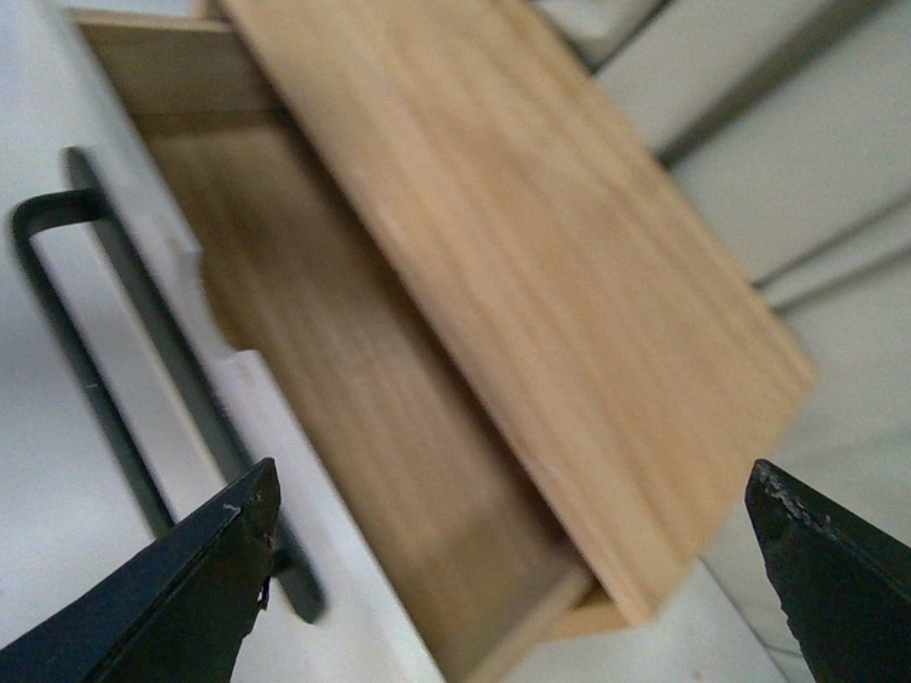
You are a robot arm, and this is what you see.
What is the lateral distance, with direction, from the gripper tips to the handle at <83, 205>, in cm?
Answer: 14.9 cm left
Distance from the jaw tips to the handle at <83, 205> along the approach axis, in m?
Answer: Around 0.133 m
